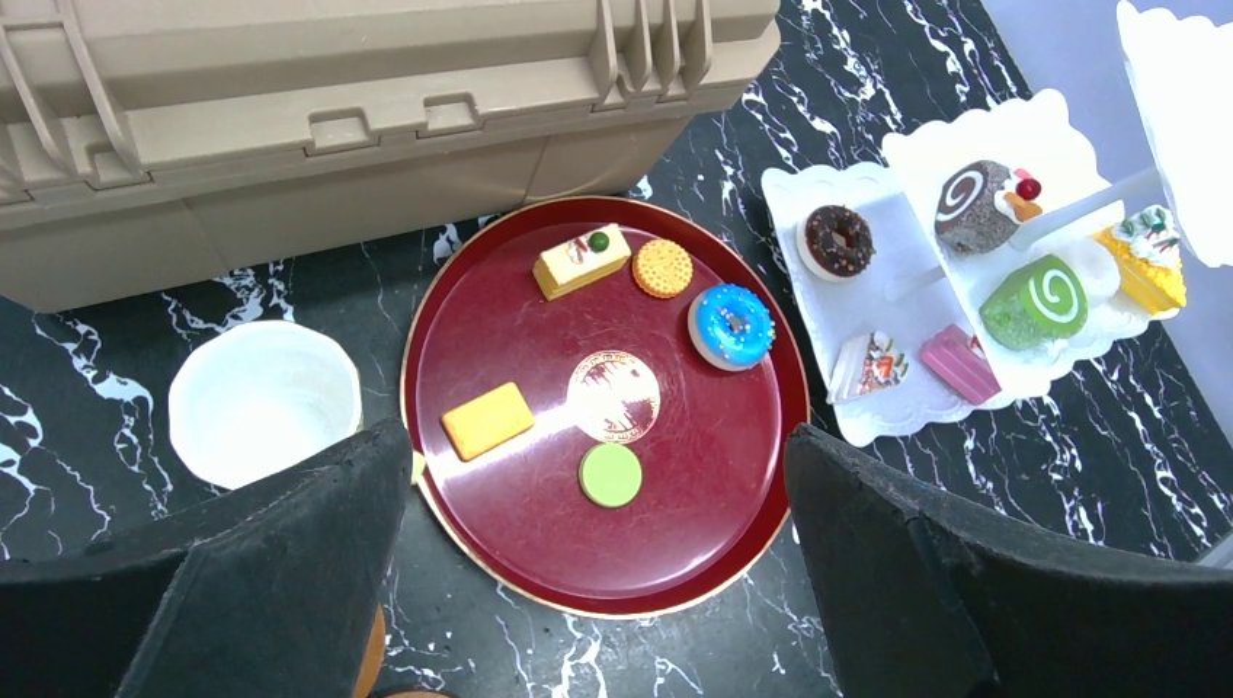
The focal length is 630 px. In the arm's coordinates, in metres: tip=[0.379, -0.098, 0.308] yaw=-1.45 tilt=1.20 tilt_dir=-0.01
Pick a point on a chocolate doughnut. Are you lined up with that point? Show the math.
Chocolate doughnut: pixel (836, 236)
Where the gripper would land, going straight down: (460, 506)
Offset right in the image ≈ 0.295 m
Offset up in the image ≈ 0.227 m
Image right, in the arm's axes = (cos(yaw), sin(yaw)) = (cos(-1.45), sin(-1.45)) = (0.121, -0.993)
Image up, in the arm's axes = (-sin(yaw), cos(yaw)) = (0.993, 0.121)
Move = offset right × image right + offset up × image up = 0.295 × (0.121, -0.993) + 0.227 × (0.993, 0.121) = (0.261, -0.265) m
Target = tip + move = (0.379, -0.098) + (0.261, -0.265) = (0.640, -0.363) m
Length of the move = √(0.261² + (-0.265)²) = 0.372 m
Lined up (within 0.02 m)? 0.372 ≥ 0.02, so no
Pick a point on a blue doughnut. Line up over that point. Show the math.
Blue doughnut: pixel (733, 323)
Where the gripper would land, going straight down: (460, 506)
Offset right in the image ≈ 0.191 m
Offset up in the image ≈ 0.138 m
Image right, in the arm's axes = (cos(yaw), sin(yaw)) = (cos(-1.45), sin(-1.45)) = (0.121, -0.993)
Image up, in the arm's axes = (-sin(yaw), cos(yaw)) = (0.993, 0.121)
Move = offset right × image right + offset up × image up = 0.191 × (0.121, -0.993) + 0.138 × (0.993, 0.121) = (0.160, -0.173) m
Target = tip + move = (0.379, -0.098) + (0.160, -0.173) = (0.539, -0.271) m
Length of the move = √(0.160² + (-0.173)²) = 0.236 m
Lined up before the move (within 0.02 m)? 0.236 ≥ 0.02, so no
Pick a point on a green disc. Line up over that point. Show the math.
Green disc: pixel (609, 473)
Where the gripper would land, going straight down: (460, 506)
Offset right in the image ≈ 0.100 m
Offset up in the image ≈ 0.024 m
Image right, in the arm's axes = (cos(yaw), sin(yaw)) = (cos(-1.45), sin(-1.45)) = (0.121, -0.993)
Image up, in the arm's axes = (-sin(yaw), cos(yaw)) = (0.993, 0.121)
Move = offset right × image right + offset up × image up = 0.100 × (0.121, -0.993) + 0.024 × (0.993, 0.121) = (0.036, -0.096) m
Target = tip + move = (0.379, -0.098) + (0.036, -0.096) = (0.415, -0.194) m
Length of the move = √(0.036² + (-0.096)²) = 0.103 m
Lined up before the move (within 0.02 m)? 0.103 ≥ 0.02, so no
